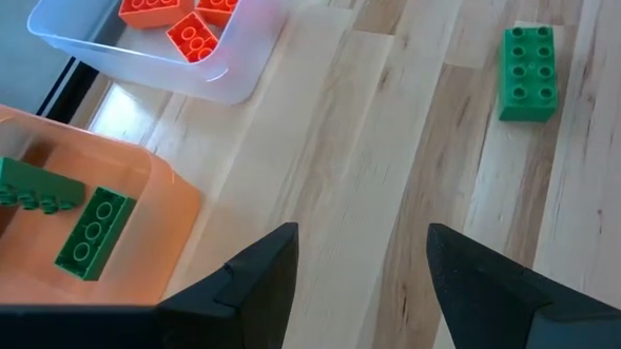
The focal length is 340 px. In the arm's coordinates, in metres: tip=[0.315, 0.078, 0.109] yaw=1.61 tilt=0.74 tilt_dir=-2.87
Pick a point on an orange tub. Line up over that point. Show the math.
Orange tub: pixel (42, 239)
Where the gripper would land: (392, 276)
Gap right in the picture ≈ -0.284 m
Gap up in the picture ≈ 0.034 m
Picture right, in the arm's axes = (cos(yaw), sin(yaw)) = (cos(1.61), sin(1.61)) = (-0.039, 0.999)
Picture up, in the arm's axes = (-sin(yaw), cos(yaw)) = (-0.999, -0.039)
Move = gap right × picture right + gap up × picture up = -0.284 × (-0.039, 0.999) + 0.034 × (-0.999, -0.039) = (-0.023, -0.285) m
New position = tip + move = (0.315, 0.078) + (-0.023, -0.285) = (0.292, -0.207) m
Distance to move = √((-0.023)² + (-0.285)²) = 0.286 m
Lined up already (within 0.02 m)? 0.286 ≥ 0.02, so no
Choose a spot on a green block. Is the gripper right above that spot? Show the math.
Green block: pixel (527, 74)
Where the gripper would land: (392, 276)
Gap right in the picture ≈ 0.097 m
Gap up in the picture ≈ 0.125 m
Picture right, in the arm's axes = (cos(yaw), sin(yaw)) = (cos(1.61), sin(1.61)) = (-0.039, 0.999)
Picture up, in the arm's axes = (-sin(yaw), cos(yaw)) = (-0.999, -0.039)
Move = gap right × picture right + gap up × picture up = 0.097 × (-0.039, 0.999) + 0.125 × (-0.999, -0.039) = (-0.129, 0.092) m
New position = tip + move = (0.315, 0.078) + (-0.129, 0.092) = (0.186, 0.170) m
Distance to move = √((-0.129)² + 0.092²) = 0.158 m
Lined up (within 0.02 m)? 0.158 ≥ 0.02, so no
